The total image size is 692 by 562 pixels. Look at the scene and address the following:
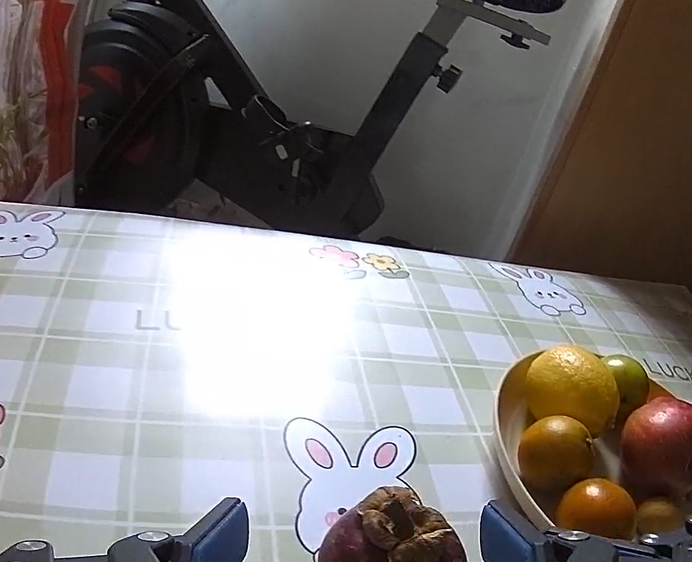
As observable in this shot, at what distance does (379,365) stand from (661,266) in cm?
49.7

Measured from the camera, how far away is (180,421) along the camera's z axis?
0.888 ft

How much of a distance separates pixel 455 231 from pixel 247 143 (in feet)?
2.035

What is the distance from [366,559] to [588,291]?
0.448 meters

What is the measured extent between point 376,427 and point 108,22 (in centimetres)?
110.9

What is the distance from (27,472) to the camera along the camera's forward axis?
0.219 m

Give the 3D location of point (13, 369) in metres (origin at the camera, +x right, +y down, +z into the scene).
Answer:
(-0.185, 0.042, 0.267)

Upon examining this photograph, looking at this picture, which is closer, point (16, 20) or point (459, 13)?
point (16, 20)

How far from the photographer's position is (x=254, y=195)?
3.764 ft

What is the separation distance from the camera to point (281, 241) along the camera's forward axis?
453 mm

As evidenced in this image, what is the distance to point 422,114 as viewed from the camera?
1.314m

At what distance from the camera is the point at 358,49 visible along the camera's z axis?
4.060 ft

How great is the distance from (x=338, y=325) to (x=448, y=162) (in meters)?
1.088

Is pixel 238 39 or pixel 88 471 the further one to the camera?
pixel 238 39

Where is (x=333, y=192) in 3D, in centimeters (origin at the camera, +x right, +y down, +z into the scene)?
(-2.4, -17.6, 108.8)

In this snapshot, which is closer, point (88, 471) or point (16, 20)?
point (88, 471)

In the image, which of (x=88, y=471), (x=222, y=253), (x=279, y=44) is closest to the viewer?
(x=88, y=471)

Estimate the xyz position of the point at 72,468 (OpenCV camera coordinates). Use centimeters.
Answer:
(-13.0, 8.3, 22.8)

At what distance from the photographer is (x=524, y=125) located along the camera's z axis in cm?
127.8

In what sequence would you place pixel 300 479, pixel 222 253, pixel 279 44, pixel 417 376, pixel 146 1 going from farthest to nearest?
pixel 279 44, pixel 146 1, pixel 222 253, pixel 417 376, pixel 300 479

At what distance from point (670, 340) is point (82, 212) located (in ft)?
1.841

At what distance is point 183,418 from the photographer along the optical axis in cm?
27.3

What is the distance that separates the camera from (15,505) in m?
0.202
